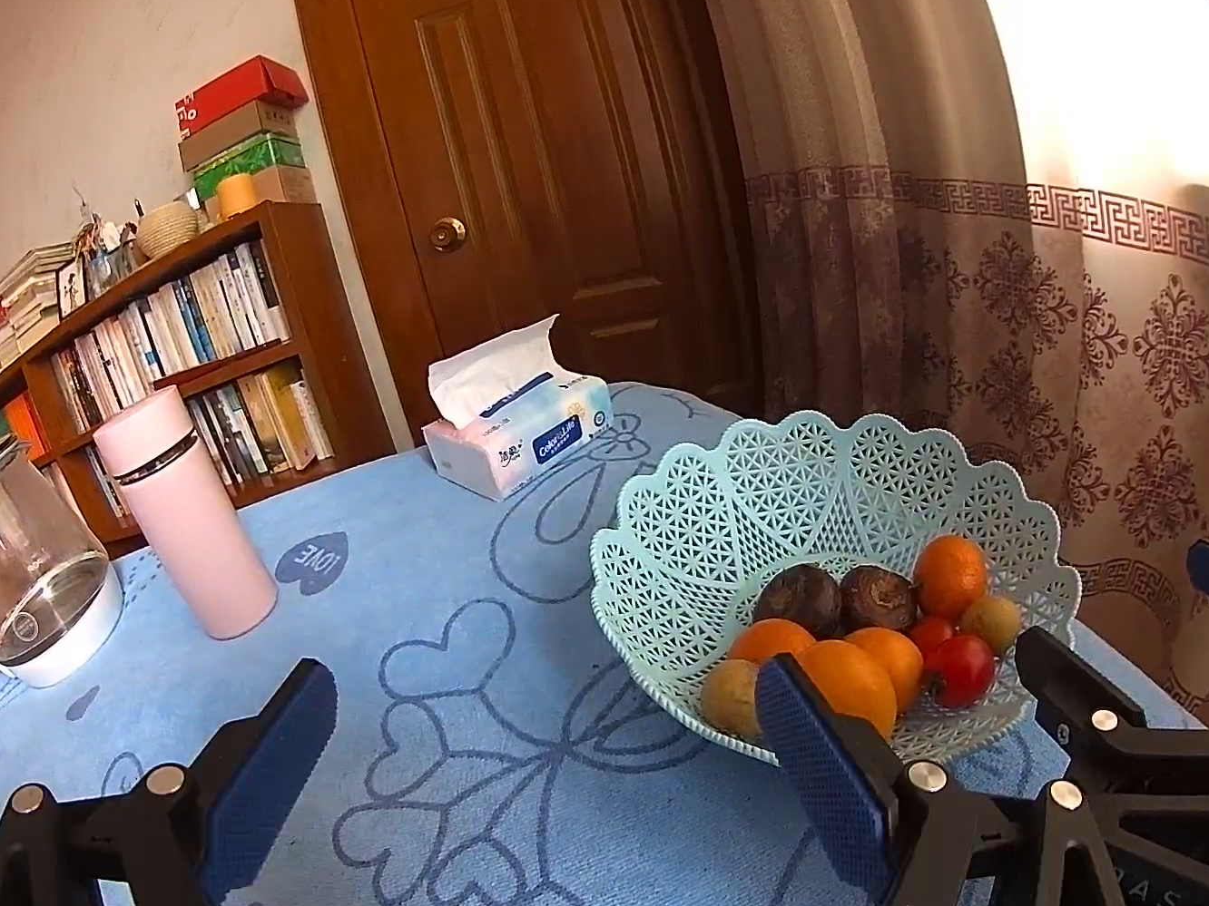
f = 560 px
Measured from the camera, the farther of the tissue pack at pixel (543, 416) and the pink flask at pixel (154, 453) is the tissue pack.
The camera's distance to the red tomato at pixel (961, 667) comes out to 152 millimeters.
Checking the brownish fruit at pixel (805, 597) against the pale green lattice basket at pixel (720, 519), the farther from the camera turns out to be the pale green lattice basket.
